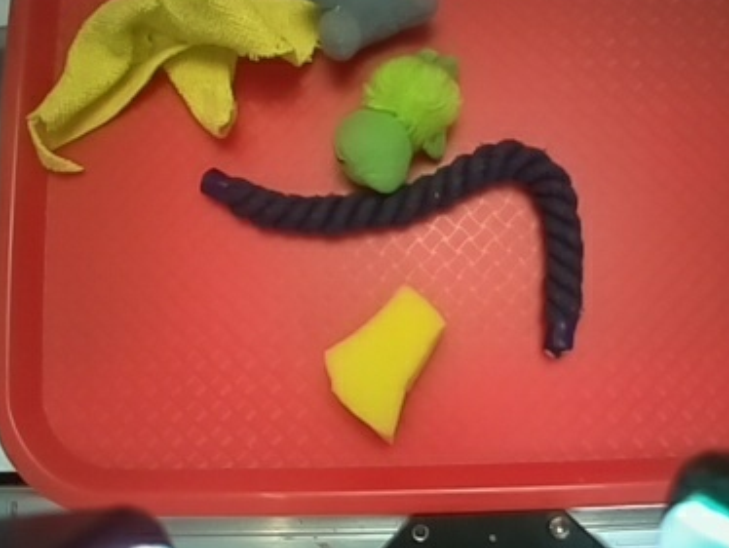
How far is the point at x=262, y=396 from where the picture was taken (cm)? 29.1 cm
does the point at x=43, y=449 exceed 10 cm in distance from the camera Yes
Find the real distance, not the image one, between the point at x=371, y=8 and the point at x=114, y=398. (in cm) 21.0 cm
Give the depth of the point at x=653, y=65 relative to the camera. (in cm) 30.7 cm
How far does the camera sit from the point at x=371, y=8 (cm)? 29.4 cm
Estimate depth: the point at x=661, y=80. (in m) 0.305 m
